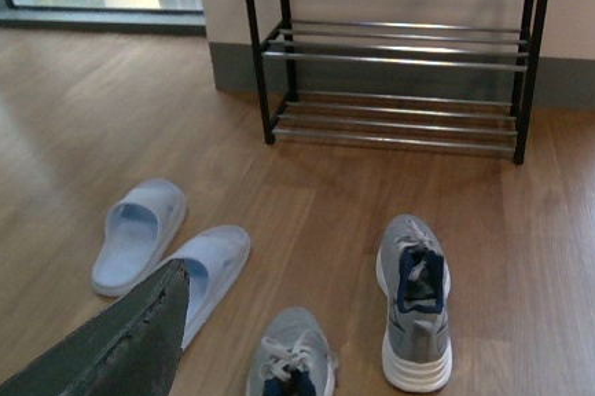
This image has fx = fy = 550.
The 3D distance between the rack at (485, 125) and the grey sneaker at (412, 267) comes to 0.61 m.
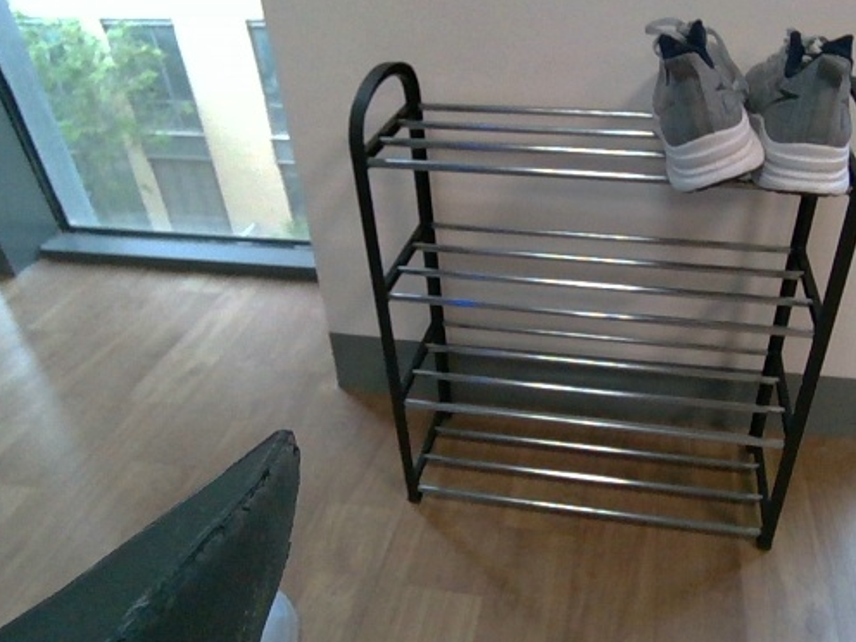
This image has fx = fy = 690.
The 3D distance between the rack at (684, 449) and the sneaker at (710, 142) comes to 0.55 m.
